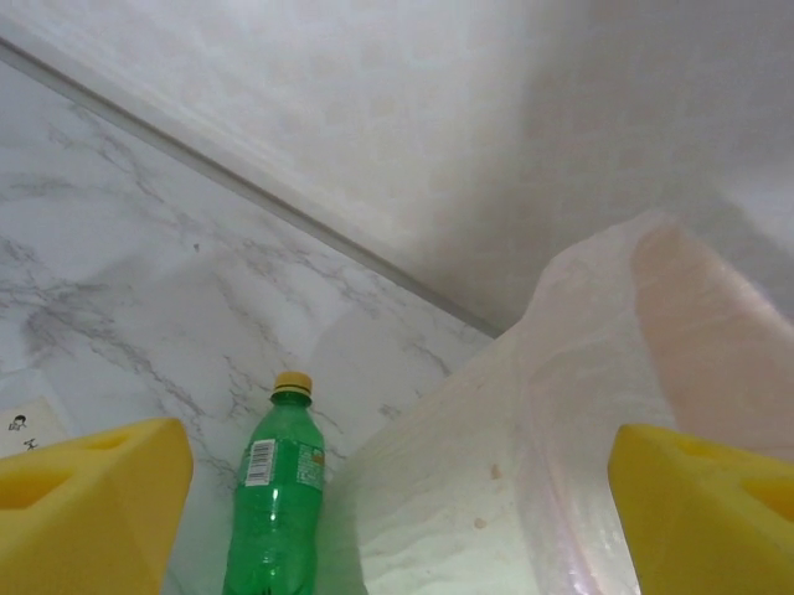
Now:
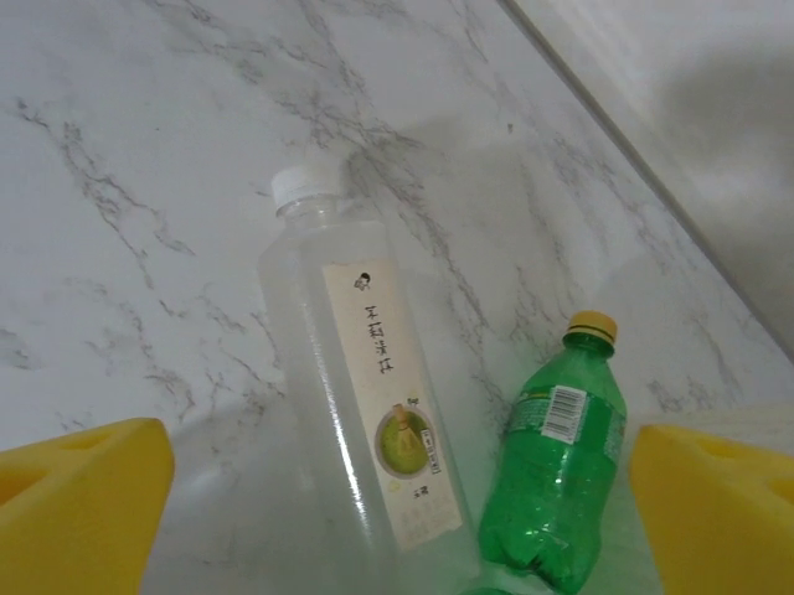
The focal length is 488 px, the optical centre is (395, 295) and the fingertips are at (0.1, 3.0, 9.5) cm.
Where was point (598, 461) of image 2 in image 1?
[297, 490]
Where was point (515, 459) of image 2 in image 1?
[245, 512]
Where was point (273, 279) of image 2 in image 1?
out of view
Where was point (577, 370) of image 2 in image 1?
[272, 423]
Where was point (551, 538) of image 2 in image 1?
[272, 567]
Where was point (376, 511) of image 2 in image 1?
out of view
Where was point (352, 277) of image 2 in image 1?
[7, 422]
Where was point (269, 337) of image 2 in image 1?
out of view
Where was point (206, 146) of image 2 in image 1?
out of view
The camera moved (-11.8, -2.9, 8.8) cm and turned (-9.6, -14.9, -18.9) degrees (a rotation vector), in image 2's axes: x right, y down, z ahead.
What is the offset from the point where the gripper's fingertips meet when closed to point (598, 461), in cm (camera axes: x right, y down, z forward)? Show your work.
Match in image 1: (297, 490)
Lens distortion: small
With the camera's turn undone = (297, 490) rotated by (9.6, 14.9, 18.9) degrees = (384, 378)
Parallax in x = 384 - 598 = -214 px
Pixels from centre = 384 - 395 = -11 px
Depth = (focal length · move right - pixels from centre · move ahead) / parallax = (488 · (-11.8) - (-11) · 8.8) / (-214) = (-5758.4 - (-96.8)) / (-214) = -5661.6 / (-214) = 26.5 cm
Right of the camera ≈ 11.1 cm
Down from the camera ≈ 9.1 cm
Offset = (right, down, depth) - fingertips = (11.1, 9.1, 26.5) - (0.1, 3.0, 9.5) = (11.0, 6.1, 17.0) cm
Would the fingertips close on that exact spot? no
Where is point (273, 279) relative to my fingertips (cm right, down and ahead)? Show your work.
Match in image 1: out of view, so can't triangulate
Depth by eye ≈ 24.5 cm
Right of the camera = (x - centre x) · depth / focal length = (273 - 395) · 24.5 / 488 = -6.1 cm
Down from the camera = (y - centre y) · depth / focal length = (279 - 295) · 24.5 / 488 = -0.8 cm
Offset = (right, down, depth) - fingertips = (-6.1, -0.8, 24.5) - (0.1, 3.0, 9.5) = (-6.2, -3.8, 15.0) cm
Would the fingertips close on that exact spot? no
